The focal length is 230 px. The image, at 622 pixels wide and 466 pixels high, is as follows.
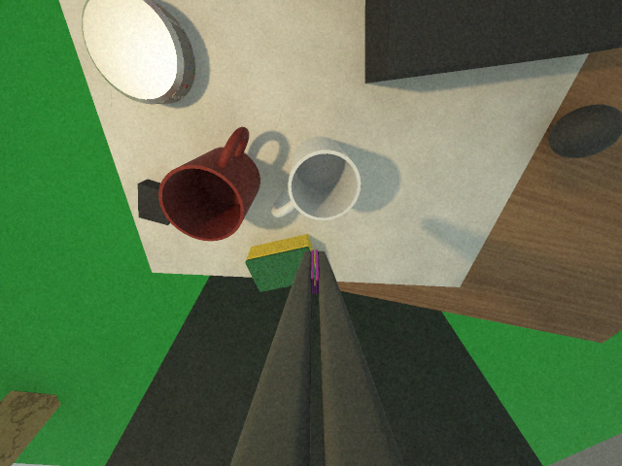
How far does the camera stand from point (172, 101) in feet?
0.783

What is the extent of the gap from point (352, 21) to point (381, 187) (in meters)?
0.179

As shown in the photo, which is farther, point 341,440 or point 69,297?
point 69,297

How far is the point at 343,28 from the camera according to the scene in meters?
0.225

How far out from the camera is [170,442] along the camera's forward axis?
0.411 meters

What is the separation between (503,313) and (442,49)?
0.490 meters

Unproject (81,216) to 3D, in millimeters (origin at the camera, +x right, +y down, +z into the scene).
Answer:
(-1152, -80, 1129)

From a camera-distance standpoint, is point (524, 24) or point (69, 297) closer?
point (524, 24)

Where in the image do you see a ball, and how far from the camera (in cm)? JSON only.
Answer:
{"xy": [586, 131], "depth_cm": 23.5}

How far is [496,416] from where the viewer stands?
633 mm

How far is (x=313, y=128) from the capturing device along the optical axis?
0.269 meters

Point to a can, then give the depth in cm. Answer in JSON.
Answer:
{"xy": [139, 49], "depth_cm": 20.2}

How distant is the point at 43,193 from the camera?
1.065 m

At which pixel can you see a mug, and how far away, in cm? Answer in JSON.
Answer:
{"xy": [320, 182], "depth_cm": 29.8}

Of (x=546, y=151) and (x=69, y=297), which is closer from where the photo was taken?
(x=546, y=151)

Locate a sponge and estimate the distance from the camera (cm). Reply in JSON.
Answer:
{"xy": [277, 262], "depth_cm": 31.7}

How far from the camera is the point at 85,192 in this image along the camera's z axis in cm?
106.8

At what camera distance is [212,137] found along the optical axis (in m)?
0.271

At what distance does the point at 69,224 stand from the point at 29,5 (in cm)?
87.2

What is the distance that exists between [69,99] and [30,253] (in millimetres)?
935

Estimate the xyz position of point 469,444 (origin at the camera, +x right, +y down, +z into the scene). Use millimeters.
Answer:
(389, 517, 551)

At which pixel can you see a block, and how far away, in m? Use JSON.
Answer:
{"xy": [150, 202], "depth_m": 0.290}
